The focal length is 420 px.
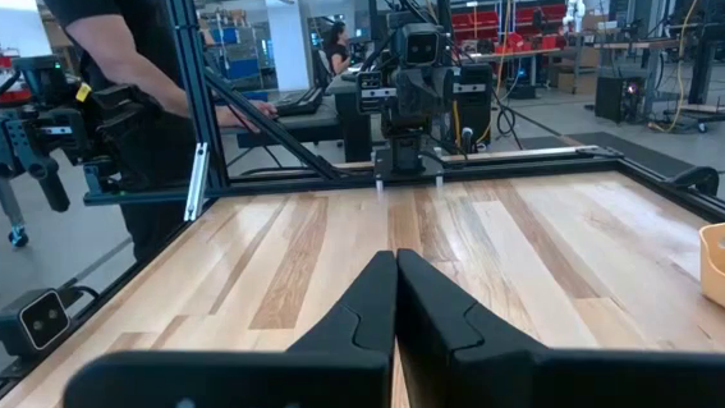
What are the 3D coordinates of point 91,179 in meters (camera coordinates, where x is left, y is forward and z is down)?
(0.528, 0.795, -0.047)

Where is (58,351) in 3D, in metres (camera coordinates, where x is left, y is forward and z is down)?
(0.295, 0.396, 0.142)

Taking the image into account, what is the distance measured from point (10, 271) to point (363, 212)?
2.704 meters

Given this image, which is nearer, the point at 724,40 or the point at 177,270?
the point at 177,270

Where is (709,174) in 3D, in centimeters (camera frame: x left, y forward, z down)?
(-49.3, 59.0, -4.2)

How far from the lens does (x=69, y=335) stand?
41.6cm

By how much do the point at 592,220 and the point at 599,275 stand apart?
0.474 ft

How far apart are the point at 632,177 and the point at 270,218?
60.7cm

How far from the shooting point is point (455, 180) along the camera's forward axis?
0.759 meters

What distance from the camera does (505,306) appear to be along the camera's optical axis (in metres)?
0.403

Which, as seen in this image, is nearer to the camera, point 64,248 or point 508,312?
point 508,312

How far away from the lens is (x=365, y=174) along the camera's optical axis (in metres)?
0.767

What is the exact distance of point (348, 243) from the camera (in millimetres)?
560

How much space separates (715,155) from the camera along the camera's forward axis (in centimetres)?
311.5

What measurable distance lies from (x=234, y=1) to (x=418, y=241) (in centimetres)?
477.7

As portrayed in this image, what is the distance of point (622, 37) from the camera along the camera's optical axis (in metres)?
4.386

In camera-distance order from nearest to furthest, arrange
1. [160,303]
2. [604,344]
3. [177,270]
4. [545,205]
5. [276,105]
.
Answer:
1. [604,344]
2. [160,303]
3. [177,270]
4. [545,205]
5. [276,105]

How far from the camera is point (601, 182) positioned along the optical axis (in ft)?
2.261

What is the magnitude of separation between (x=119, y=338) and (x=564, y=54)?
528.0 centimetres

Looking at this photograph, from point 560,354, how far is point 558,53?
5253 millimetres

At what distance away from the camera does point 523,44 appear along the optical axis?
178.38 inches

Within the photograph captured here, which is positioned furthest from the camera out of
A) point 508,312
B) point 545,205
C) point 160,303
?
point 545,205
